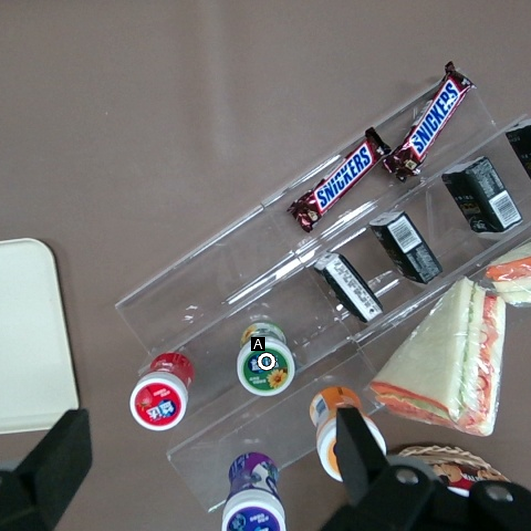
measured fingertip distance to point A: 25.6 centimetres
